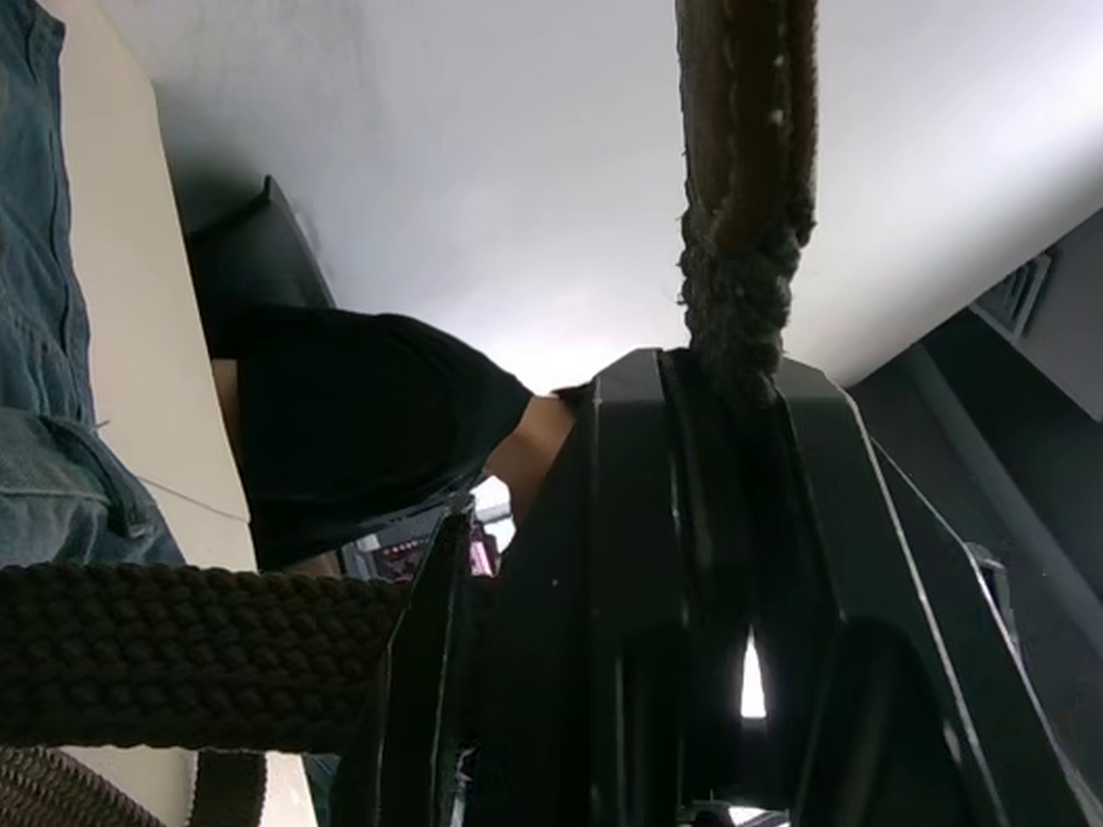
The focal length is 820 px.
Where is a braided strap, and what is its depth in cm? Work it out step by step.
Position in the image: (190, 657)
Edge pixels: (190, 747), (193, 569)
Size in pixels = √((193 - 190)² + (747 - 569)²) = 178 px
Physical size ≈ 2.0 cm
Distance = focal length · physical size / size in pixels = 820 · 2.0 / 178 = 9.2 cm
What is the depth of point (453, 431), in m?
0.92
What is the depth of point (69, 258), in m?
0.39
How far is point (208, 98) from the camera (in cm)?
78.0
